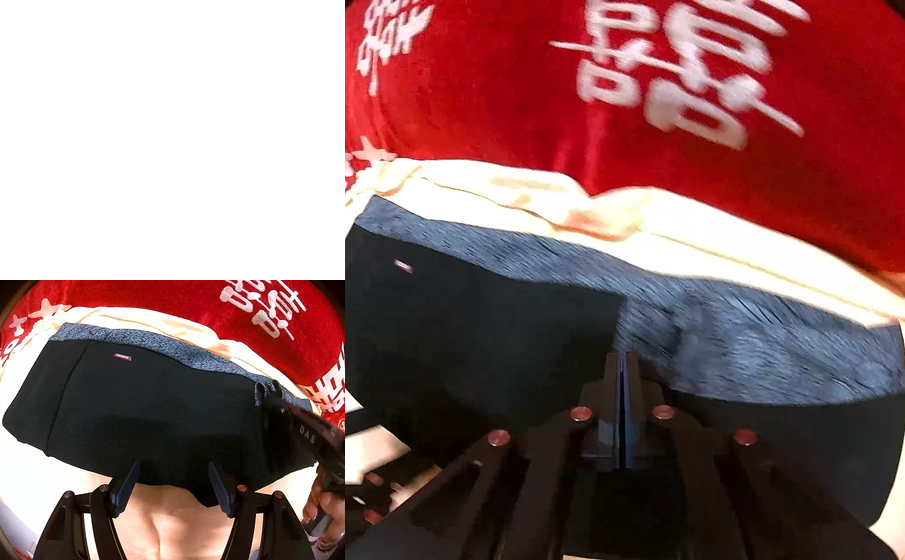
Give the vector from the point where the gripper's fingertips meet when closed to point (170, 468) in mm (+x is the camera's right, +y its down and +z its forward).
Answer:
(-4, 10, 12)

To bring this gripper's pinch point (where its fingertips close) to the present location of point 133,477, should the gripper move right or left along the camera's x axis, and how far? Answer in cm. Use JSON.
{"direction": "left", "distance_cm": 3.1}

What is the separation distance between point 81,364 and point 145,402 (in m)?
0.095

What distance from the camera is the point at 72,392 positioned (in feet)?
0.375

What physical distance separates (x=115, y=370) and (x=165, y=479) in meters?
0.135

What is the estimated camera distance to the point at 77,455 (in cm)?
11.3

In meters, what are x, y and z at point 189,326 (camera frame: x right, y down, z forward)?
(0.028, -0.178, 0.185)

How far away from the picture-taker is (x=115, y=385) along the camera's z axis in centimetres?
13.2

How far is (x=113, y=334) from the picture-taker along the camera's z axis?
0.412ft

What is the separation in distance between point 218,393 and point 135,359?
0.383ft

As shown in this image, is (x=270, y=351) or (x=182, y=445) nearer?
(x=182, y=445)

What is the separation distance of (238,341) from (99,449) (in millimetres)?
296

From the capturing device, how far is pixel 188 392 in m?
0.163

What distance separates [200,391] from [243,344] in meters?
0.165

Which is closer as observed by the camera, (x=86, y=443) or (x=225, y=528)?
(x=86, y=443)

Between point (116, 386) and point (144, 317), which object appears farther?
point (144, 317)

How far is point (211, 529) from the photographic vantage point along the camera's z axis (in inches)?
6.14

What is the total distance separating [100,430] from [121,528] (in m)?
0.137

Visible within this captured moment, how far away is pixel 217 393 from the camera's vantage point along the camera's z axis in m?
0.172

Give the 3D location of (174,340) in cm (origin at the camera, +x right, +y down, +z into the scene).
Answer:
(0.2, -12.0, 15.5)

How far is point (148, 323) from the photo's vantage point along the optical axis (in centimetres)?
17.7

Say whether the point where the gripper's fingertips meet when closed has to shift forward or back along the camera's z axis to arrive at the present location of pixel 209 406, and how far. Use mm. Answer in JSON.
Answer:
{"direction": "forward", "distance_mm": 36}

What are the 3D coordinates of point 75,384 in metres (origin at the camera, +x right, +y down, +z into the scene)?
(-0.111, -0.048, 0.115)

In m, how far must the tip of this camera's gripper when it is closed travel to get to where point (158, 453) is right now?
0.021

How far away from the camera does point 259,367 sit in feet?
0.738
